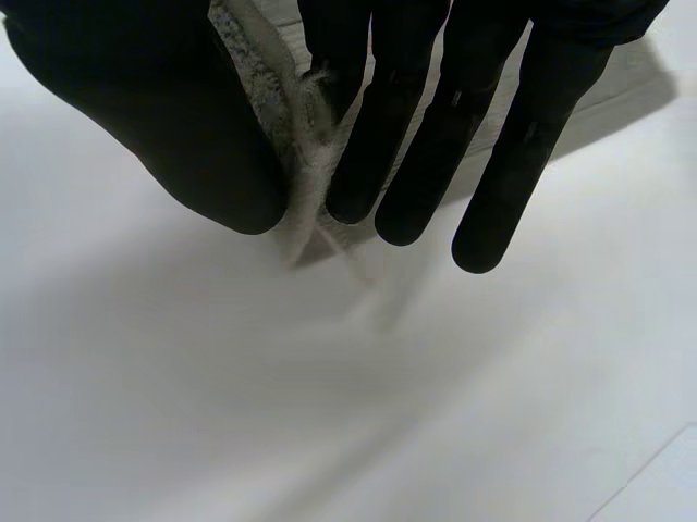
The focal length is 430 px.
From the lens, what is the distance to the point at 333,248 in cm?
19.7

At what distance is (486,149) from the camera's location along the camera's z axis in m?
0.222

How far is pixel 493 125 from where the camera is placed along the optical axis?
228 mm

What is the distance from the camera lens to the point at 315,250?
19.5cm

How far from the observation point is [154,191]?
179 mm

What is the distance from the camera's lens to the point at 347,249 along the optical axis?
198mm
